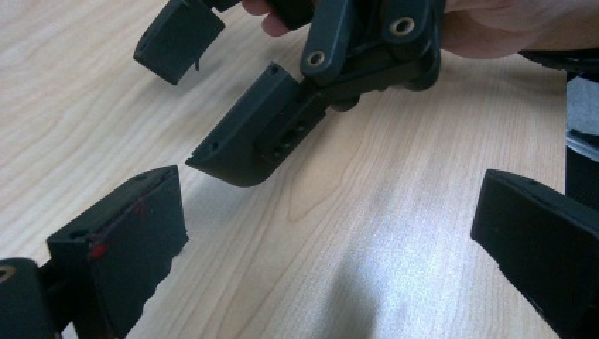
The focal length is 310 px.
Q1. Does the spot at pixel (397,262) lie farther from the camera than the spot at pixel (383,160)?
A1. No.

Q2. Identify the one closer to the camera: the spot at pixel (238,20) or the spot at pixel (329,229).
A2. The spot at pixel (329,229).

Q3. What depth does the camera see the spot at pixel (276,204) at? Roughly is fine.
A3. 15 centimeters.

